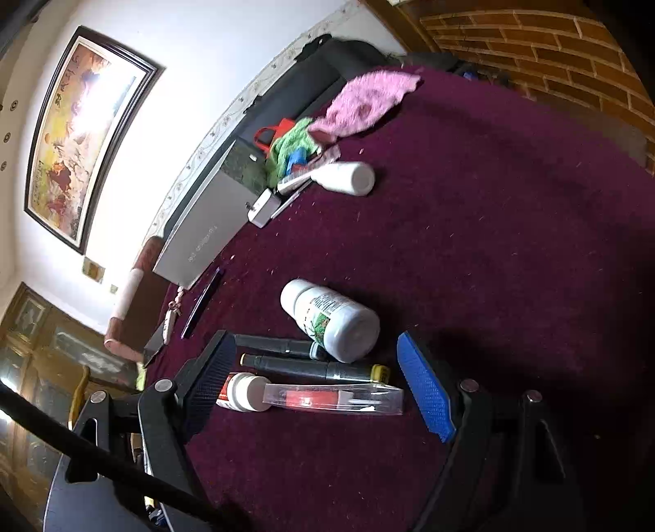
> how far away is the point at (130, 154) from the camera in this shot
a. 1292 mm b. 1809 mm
a. 1292 mm
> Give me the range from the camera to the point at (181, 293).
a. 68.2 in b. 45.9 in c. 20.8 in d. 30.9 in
c. 20.8 in
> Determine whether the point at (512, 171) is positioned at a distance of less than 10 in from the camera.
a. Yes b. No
a. Yes
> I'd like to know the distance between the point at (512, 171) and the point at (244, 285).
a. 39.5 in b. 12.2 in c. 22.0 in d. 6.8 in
b. 12.2 in
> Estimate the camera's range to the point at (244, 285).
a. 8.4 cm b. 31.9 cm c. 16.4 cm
b. 31.9 cm
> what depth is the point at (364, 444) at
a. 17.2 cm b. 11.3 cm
b. 11.3 cm
